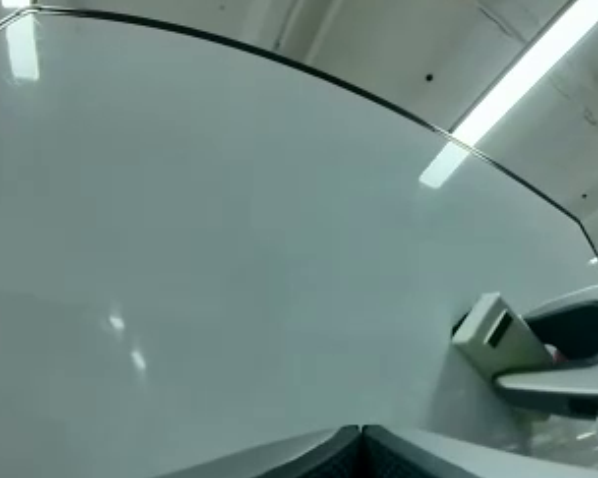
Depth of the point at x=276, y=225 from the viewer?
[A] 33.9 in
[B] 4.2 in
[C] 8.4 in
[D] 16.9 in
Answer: C
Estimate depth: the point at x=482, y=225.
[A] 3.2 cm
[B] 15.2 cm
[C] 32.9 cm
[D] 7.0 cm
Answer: C
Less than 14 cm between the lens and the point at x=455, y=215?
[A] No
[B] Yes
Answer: A
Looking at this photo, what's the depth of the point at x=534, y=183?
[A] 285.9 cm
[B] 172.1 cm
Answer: A
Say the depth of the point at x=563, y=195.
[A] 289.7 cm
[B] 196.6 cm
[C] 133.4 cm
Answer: A
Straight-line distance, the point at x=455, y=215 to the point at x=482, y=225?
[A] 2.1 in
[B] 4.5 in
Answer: A
